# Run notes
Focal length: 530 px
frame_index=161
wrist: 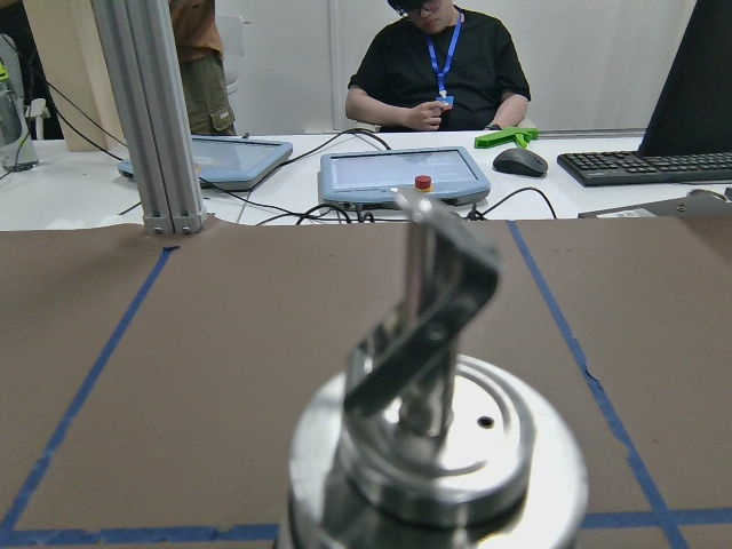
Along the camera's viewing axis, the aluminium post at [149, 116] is 54.3 cm out.
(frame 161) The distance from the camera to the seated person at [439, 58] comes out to 171.9 cm.
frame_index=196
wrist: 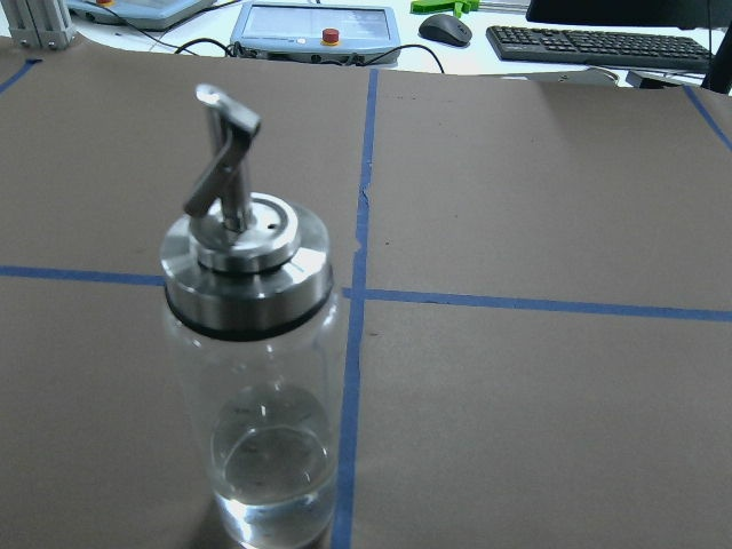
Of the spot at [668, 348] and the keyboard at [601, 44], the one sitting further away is the keyboard at [601, 44].
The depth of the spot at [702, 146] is 58.0 cm.
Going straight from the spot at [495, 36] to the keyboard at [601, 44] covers 20.9 cm.
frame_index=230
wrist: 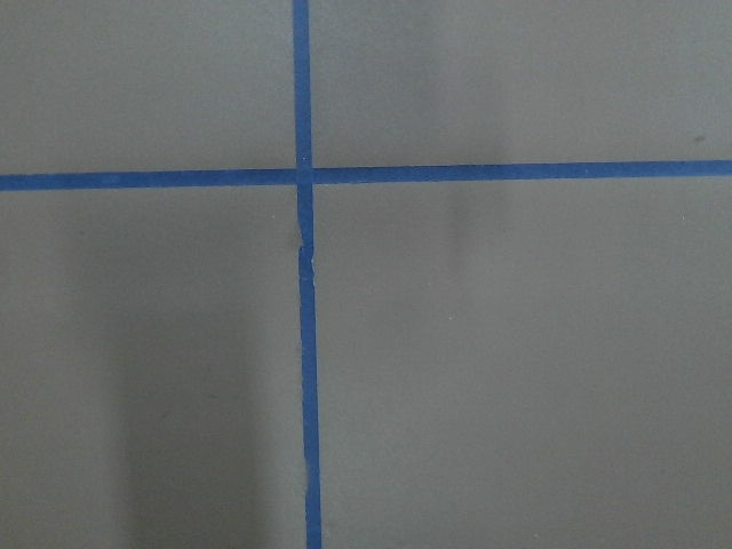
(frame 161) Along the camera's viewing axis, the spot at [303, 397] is 40.3 cm out.
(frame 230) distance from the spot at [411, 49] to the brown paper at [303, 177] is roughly 10.6 cm
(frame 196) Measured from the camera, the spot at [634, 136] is 58.6 cm away.
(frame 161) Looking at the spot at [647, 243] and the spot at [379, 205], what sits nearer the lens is the spot at [647, 243].
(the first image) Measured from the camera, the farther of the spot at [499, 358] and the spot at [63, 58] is the spot at [63, 58].
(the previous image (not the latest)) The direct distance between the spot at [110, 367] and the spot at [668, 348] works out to 36.7 cm.
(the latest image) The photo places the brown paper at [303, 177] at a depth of 33.5 cm.
